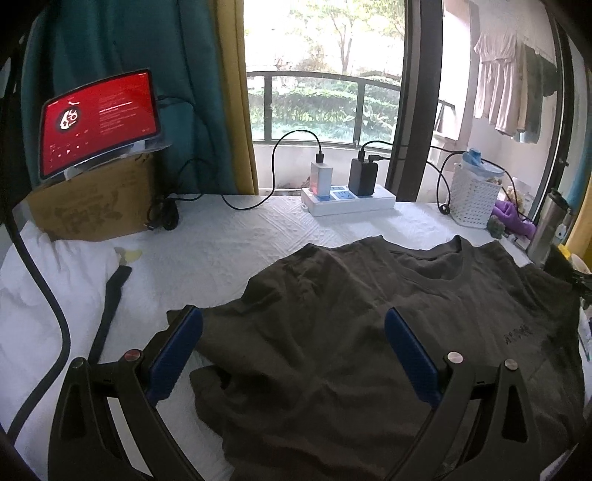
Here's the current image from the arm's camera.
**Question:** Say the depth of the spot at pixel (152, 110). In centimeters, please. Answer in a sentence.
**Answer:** Measured from the camera, the spot at pixel (152, 110) is 29.1 cm away.

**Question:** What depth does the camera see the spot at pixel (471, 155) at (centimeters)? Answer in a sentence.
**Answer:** The distance from the camera to the spot at pixel (471, 155) is 33.2 cm.

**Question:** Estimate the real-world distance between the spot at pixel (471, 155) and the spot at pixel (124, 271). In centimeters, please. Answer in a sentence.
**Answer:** As the crow flies, the spot at pixel (471, 155) to the spot at pixel (124, 271) is 63.8 cm.

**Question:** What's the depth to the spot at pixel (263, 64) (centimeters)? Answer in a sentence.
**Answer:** From the viewpoint of this photo, the spot at pixel (263, 64) is 141.3 cm away.

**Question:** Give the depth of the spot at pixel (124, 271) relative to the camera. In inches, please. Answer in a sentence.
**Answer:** The spot at pixel (124, 271) appears at a camera distance of 9.7 in.

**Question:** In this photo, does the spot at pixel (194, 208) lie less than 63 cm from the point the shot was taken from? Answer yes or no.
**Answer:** Yes.

